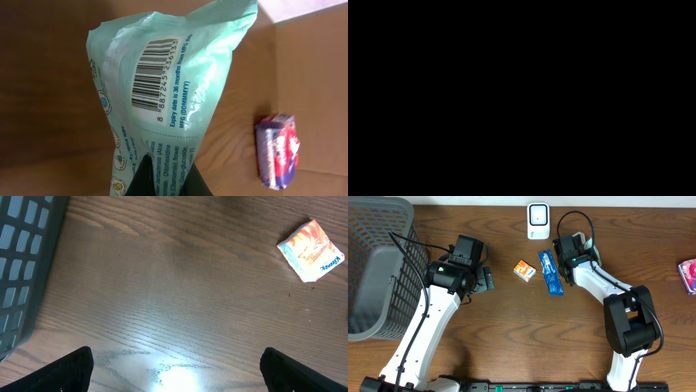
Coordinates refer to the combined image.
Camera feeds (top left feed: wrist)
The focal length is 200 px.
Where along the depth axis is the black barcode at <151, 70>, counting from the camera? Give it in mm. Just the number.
75
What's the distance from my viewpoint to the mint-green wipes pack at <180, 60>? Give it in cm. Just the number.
7.2
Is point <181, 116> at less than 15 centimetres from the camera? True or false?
true
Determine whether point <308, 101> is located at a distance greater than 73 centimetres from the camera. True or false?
false
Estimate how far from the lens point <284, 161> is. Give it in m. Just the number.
0.405
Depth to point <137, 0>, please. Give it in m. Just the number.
0.201
